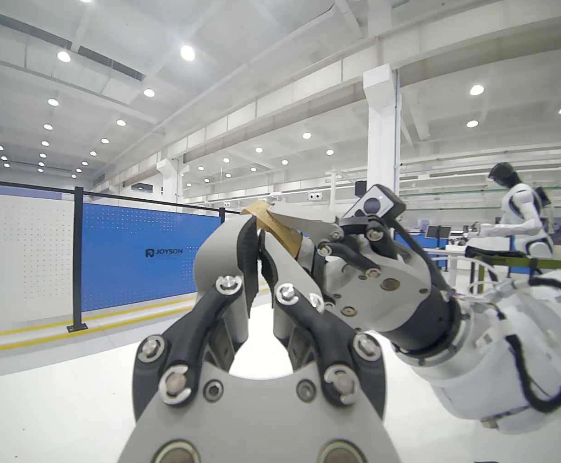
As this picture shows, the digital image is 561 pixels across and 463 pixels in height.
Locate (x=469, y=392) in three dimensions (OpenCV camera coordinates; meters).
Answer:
(0.149, 0.126, 0.162)

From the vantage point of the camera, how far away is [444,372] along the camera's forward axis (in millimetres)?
158

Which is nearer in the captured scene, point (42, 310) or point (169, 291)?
point (42, 310)

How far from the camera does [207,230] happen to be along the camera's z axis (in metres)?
2.561

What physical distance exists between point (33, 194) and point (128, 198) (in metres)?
0.663

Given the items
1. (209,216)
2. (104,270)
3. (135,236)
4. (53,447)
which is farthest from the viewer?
(209,216)

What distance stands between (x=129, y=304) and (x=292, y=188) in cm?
517.1

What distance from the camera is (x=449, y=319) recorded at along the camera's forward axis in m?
0.156

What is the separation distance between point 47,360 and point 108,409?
156.5 cm

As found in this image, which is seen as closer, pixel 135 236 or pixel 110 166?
pixel 135 236

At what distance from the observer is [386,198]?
0.723 feet

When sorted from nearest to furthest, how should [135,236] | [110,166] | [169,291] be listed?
1. [135,236]
2. [169,291]
3. [110,166]

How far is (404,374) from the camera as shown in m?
0.427

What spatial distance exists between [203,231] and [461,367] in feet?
8.480

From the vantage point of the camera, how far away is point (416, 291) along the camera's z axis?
146 mm

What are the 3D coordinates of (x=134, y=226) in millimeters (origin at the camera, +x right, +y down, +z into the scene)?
(-1352, -49, 1933)

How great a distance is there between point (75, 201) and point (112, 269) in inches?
24.86

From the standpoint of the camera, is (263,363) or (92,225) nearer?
(263,363)

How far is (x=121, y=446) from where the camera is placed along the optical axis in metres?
0.225

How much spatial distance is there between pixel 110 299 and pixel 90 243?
0.517 metres

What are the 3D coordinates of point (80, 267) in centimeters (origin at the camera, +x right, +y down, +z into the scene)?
(-161.3, 28.9, 160.4)

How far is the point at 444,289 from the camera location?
0.169 m

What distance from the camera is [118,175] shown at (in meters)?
6.626
